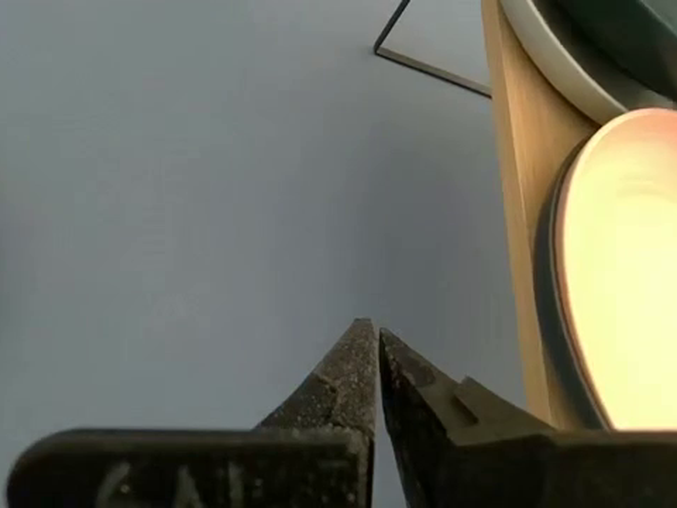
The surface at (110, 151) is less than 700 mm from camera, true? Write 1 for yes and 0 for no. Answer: 1
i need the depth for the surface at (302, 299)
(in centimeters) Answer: 31.2 cm
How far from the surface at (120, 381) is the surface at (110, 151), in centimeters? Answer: 14.4 cm
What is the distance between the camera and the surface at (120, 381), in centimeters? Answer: 24.9 cm
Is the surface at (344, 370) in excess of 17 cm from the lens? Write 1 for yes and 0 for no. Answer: 0
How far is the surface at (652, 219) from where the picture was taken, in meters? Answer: 0.230 m
